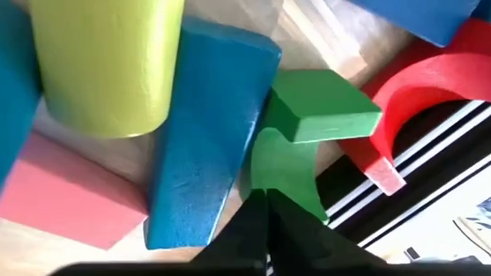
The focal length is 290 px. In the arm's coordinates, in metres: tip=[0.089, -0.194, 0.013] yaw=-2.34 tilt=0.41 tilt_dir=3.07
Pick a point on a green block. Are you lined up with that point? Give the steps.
Green block: at (293, 150)
Spot straight below the gripper: (256, 194)
Gap right in the picture ≈ 0.015 m
Gap up in the picture ≈ 0.017 m
Picture right, in the arm's axes = (cos(yaw), sin(yaw)) = (cos(-2.34), sin(-2.34)) = (-0.696, -0.718)
Picture up, in the arm's axes = (-sin(yaw), cos(yaw)) = (0.718, -0.696)
Move = gap right × picture right + gap up × picture up = 0.015 × (-0.696, -0.718) + 0.017 × (0.718, -0.696) = (0.002, -0.023) m
Target = tip + move = (0.089, -0.194) + (0.002, -0.023) = (0.091, -0.217) m
Distance to move = √(0.002² + (-0.023)²) = 0.023 m
Lined up (within 0.02 m)? 0.023 ≥ 0.02, so no
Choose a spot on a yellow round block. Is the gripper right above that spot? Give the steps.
Yellow round block: at (103, 62)
Spot straight below the gripper: (256, 194)
Gap right in the picture ≈ -0.040 m
Gap up in the picture ≈ 0.063 m
Picture right, in the arm's axes = (cos(yaw), sin(yaw)) = (cos(-2.34), sin(-2.34)) = (-0.696, -0.718)
Picture up, in the arm's axes = (-sin(yaw), cos(yaw)) = (0.718, -0.696)
Move = gap right × picture right + gap up × picture up = -0.040 × (-0.696, -0.718) + 0.063 × (0.718, -0.696) = (0.073, -0.015) m
Target = tip + move = (0.089, -0.194) + (0.073, -0.015) = (0.162, -0.209) m
Distance to move = √(0.073² + (-0.015)²) = 0.075 m
Lined up (within 0.02 m)? 0.075 ≥ 0.02, so no
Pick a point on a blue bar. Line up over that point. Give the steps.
Blue bar: at (204, 150)
Spot straight below the gripper: (256, 194)
Gap right in the picture ≈ -0.020 m
Gap up in the picture ≈ 0.028 m
Picture right, in the arm's axes = (cos(yaw), sin(yaw)) = (cos(-2.34), sin(-2.34)) = (-0.696, -0.718)
Picture up, in the arm's axes = (-sin(yaw), cos(yaw)) = (0.718, -0.696)
Move = gap right × picture right + gap up × picture up = -0.020 × (-0.696, -0.718) + 0.028 × (0.718, -0.696) = (0.034, -0.005) m
Target = tip + move = (0.089, -0.194) + (0.034, -0.005) = (0.123, -0.199) m
Distance to move = √(0.034² + (-0.005)²) = 0.034 m
Already lined up (within 0.02 m)? 0.034 ≥ 0.02, so no
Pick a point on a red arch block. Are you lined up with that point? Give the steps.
Red arch block: at (434, 84)
Spot straight below the gripper: (256, 194)
Gap right in the picture ≈ 0.068 m
Gap up in the picture ≈ 0.039 m
Picture right, in the arm's axes = (cos(yaw), sin(yaw)) = (cos(-2.34), sin(-2.34)) = (-0.696, -0.718)
Picture up, in the arm's axes = (-sin(yaw), cos(yaw)) = (0.718, -0.696)
Move = gap right × picture right + gap up × picture up = 0.068 × (-0.696, -0.718) + 0.039 × (0.718, -0.696) = (-0.019, -0.076) m
Target = tip + move = (0.089, -0.194) + (-0.019, -0.076) = (0.070, -0.270) m
Distance to move = √((-0.019)² + (-0.076)²) = 0.078 m
Lined up (within 0.02 m)? 0.078 ≥ 0.02, so no
